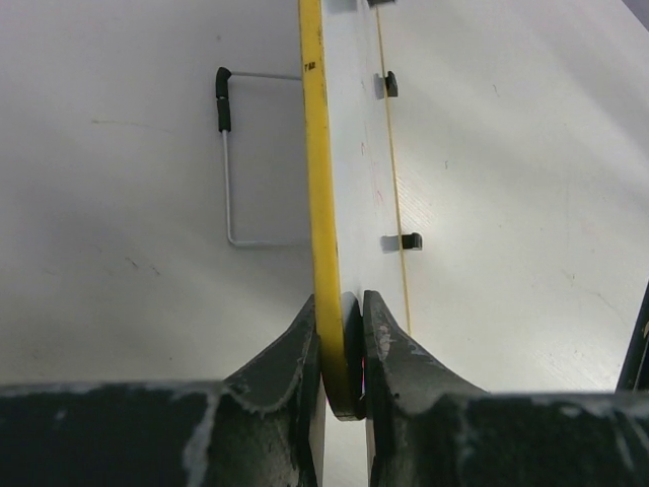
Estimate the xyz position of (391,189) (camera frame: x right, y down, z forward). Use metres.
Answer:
(0.063, -0.050, 0.405)

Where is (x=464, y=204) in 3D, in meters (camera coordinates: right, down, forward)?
(0.145, -0.040, 0.443)

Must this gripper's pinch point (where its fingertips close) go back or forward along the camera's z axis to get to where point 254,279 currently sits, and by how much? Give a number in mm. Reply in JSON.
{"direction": "forward", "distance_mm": 202}

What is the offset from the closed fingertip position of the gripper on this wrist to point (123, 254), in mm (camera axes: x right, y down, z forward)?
(-151, -11, 174)

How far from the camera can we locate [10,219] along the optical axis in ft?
1.00

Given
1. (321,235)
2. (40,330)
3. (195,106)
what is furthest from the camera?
(195,106)

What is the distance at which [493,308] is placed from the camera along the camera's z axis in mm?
424

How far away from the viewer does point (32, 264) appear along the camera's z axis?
0.993ft

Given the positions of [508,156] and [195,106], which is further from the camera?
[508,156]

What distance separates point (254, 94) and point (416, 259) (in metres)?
0.21

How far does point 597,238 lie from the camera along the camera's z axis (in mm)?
506

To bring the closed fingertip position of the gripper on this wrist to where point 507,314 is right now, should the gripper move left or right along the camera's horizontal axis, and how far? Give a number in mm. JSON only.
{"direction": "right", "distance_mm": 177}

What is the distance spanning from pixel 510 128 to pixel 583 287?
201mm

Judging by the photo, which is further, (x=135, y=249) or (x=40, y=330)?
(x=135, y=249)

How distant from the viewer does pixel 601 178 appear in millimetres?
535

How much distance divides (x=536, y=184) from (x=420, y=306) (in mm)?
222

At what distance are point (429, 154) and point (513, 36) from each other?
9.33 inches

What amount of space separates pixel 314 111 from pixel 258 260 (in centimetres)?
25.2

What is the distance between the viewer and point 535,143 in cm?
50.5

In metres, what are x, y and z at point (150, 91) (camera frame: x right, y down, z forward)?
(-0.139, -0.122, 0.360)

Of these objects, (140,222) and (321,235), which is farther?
(140,222)

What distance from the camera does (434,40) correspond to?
0.48 meters

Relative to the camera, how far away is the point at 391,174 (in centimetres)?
41.2

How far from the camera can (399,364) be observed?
84 millimetres

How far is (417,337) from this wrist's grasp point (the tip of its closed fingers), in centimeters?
25.7

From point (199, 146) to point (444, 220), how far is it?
237 mm

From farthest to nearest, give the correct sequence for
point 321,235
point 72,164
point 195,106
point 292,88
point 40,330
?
point 292,88, point 195,106, point 72,164, point 40,330, point 321,235
